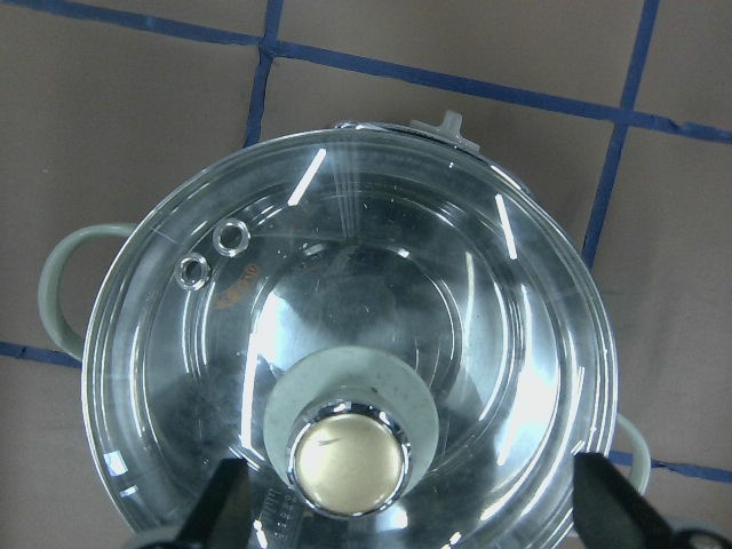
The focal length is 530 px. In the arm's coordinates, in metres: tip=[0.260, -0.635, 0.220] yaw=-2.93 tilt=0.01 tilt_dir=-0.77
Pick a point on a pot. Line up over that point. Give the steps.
Pot: pixel (349, 383)
Where the gripper would land: (404, 439)
Error right in the image ≈ -0.019 m
Error up in the image ≈ 0.014 m
Image right, in the arm's axes = (cos(yaw), sin(yaw)) = (cos(-2.93), sin(-2.93)) = (-0.978, -0.210)
Image up, in the arm's axes = (-sin(yaw), cos(yaw)) = (0.210, -0.978)
Move = error right × image right + error up × image up = -0.019 × (-0.978, -0.210) + 0.014 × (0.210, -0.978) = (0.022, -0.010) m
Target = tip + move = (0.260, -0.635) + (0.022, -0.010) = (0.282, -0.645) m
Distance to move = √(0.022² + (-0.010)²) = 0.024 m
Already lined up (within 0.02 m)? 0.024 ≥ 0.02, so no
